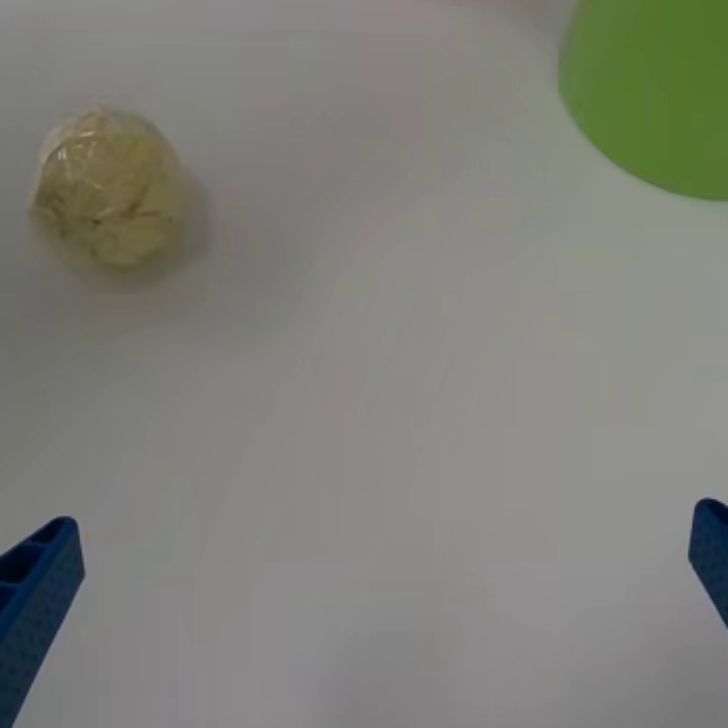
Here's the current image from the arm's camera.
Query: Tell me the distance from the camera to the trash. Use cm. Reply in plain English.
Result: It's 32.9 centimetres away.
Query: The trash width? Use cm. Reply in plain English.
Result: It's about 6.1 centimetres across.
